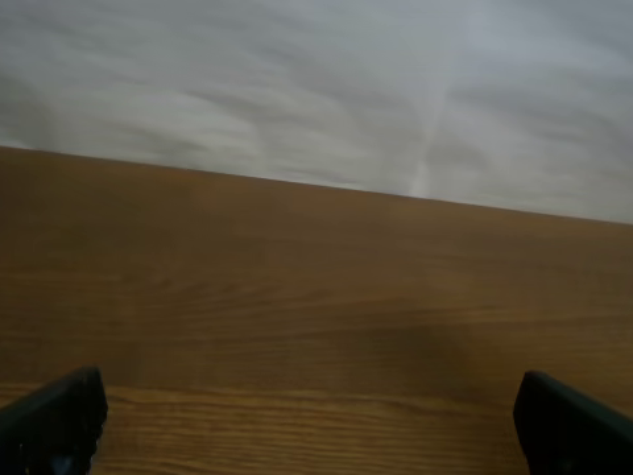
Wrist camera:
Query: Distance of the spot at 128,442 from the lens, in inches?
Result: 10.0 in
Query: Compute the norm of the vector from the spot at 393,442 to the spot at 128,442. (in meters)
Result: 0.170 m
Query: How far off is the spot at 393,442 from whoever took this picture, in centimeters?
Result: 28.9 cm
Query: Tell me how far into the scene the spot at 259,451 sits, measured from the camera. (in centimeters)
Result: 26.5 cm
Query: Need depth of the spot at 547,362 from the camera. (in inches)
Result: 15.4 in
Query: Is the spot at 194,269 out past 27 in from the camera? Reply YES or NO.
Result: NO
